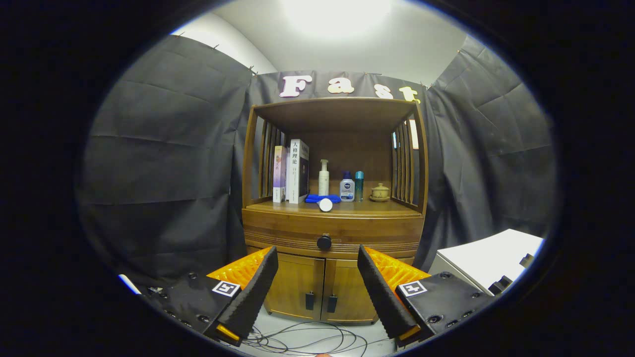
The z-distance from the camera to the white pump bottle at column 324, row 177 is 690 mm.
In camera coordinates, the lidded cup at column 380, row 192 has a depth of 652 mm.
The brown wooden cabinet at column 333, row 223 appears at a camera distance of 429 mm.
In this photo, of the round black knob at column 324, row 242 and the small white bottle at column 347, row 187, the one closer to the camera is the round black knob.
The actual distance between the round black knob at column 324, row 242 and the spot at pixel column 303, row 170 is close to 367 mm.
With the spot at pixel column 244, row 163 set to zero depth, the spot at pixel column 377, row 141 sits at 286 mm.
